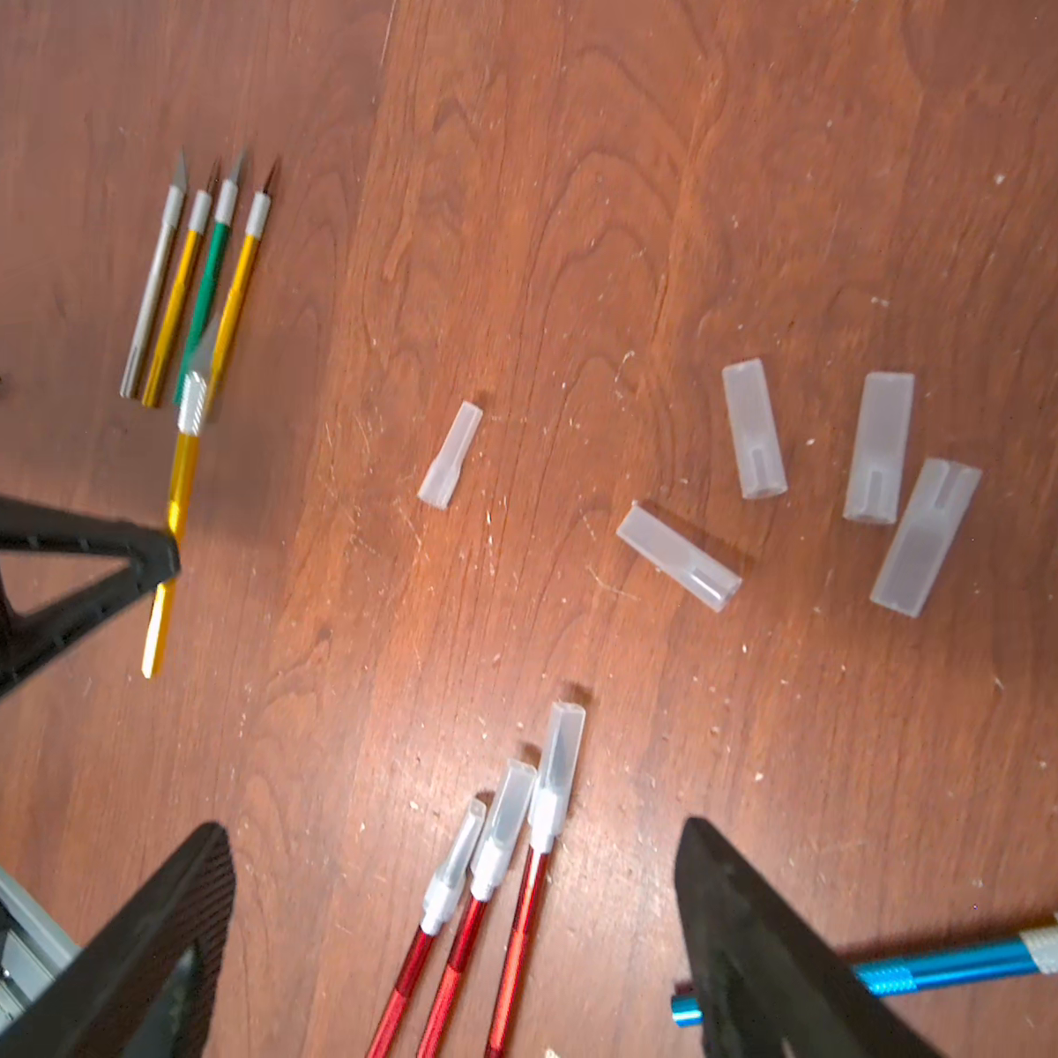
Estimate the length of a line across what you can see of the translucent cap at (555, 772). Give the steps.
Actual size: about 5.0 cm
Edges: (539, 851), (571, 703)
Size in the image = sqrt((571 - 539)^2 + (851 - 703)^2) = 151 px
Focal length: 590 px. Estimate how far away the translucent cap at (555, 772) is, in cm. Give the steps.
Depth = focal length * actual size / size in the image = 590 * 5.0 / 151 = 19.5 cm
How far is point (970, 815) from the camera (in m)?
0.16
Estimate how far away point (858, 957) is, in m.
0.17
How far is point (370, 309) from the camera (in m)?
0.27
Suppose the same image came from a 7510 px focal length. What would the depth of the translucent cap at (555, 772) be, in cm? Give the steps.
Depth = focal length * actual size / size in the image = 7510 * 5.0 / 151 = 248.7 cm
